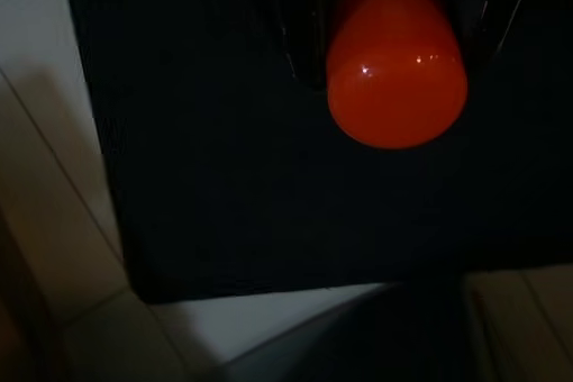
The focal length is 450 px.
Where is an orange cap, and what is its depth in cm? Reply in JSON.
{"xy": [394, 67], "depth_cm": 6.8}
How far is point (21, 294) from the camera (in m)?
0.782
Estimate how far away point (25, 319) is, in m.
0.765
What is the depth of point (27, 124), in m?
0.759
